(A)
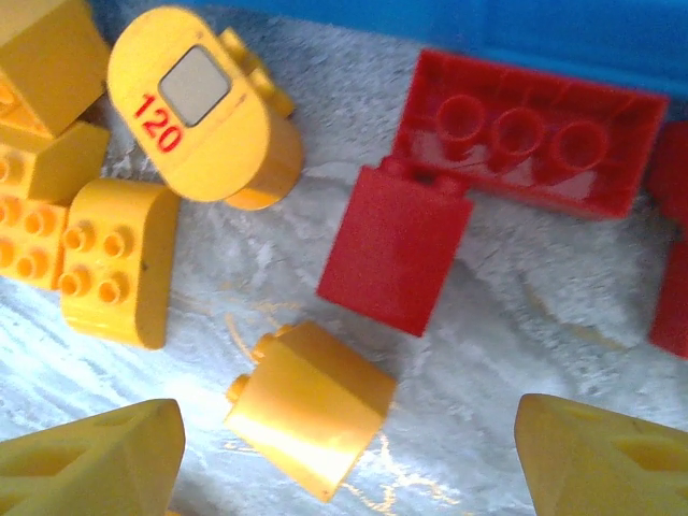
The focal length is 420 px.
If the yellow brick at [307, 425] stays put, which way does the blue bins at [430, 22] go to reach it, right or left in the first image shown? left
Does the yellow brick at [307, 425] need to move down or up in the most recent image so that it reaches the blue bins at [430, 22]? up
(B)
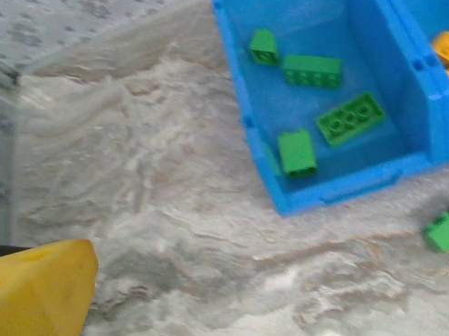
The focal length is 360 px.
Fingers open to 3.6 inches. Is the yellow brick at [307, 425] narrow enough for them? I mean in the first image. yes
